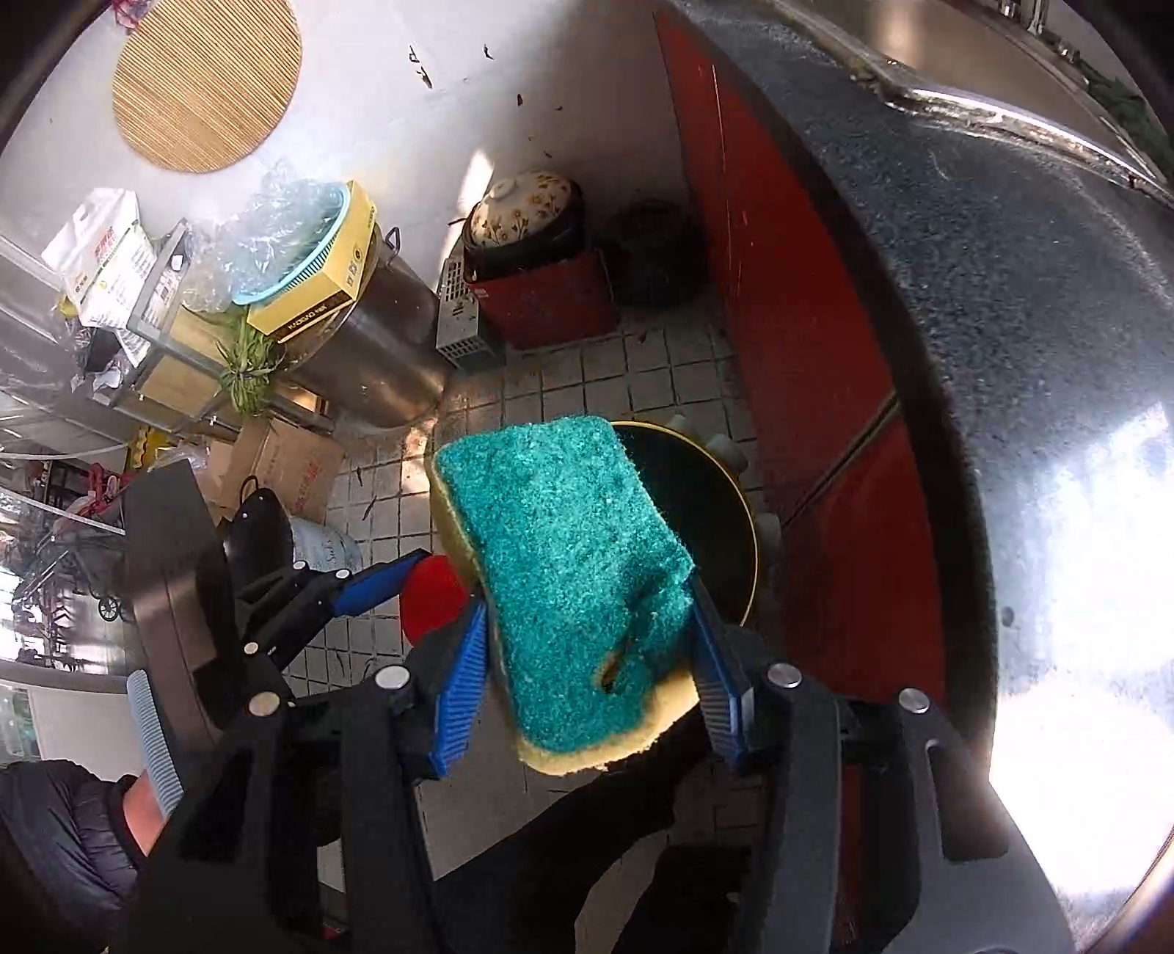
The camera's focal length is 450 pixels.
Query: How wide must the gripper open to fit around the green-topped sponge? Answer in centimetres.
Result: approx. 5.1 centimetres
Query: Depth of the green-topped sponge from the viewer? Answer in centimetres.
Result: approx. 11.7 centimetres
